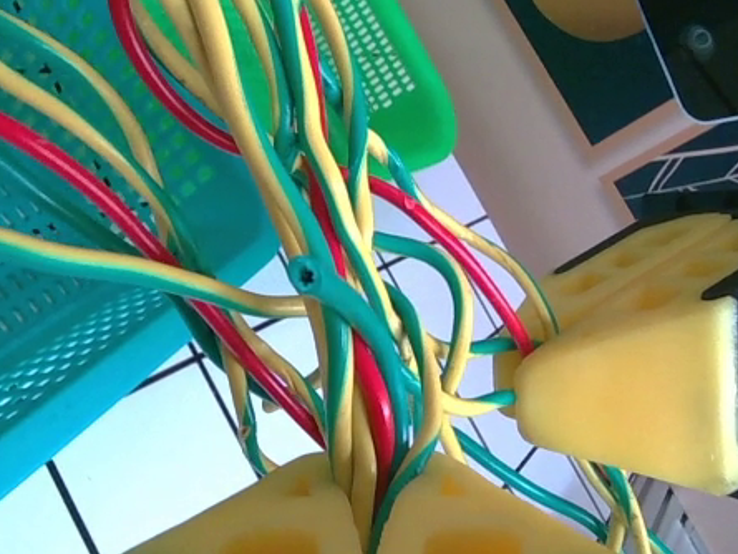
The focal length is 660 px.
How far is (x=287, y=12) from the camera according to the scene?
0.08 meters

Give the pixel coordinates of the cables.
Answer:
(312, 183)

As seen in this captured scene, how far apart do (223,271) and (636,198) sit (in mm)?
501

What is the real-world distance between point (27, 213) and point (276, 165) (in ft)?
1.05

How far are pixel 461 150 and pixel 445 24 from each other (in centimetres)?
14.0

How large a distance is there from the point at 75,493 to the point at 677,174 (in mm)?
577

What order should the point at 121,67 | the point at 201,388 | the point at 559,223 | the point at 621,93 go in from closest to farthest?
1. the point at 121,67
2. the point at 201,388
3. the point at 621,93
4. the point at 559,223

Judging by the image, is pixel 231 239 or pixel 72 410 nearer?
pixel 72 410

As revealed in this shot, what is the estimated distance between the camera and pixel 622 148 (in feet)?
2.14

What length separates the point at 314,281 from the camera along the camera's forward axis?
7.7 cm

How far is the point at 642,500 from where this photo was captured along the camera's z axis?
2.169 feet

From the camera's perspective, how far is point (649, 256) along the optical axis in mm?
144

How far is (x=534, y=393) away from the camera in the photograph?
12.1cm

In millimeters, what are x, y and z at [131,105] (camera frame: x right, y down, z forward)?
(-118, -85, 321)

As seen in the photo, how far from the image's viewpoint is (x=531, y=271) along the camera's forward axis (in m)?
0.74

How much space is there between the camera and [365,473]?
0.08 metres

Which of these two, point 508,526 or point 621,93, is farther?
point 621,93

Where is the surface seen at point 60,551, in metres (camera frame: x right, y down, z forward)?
(-0.141, 0.125, 0.299)
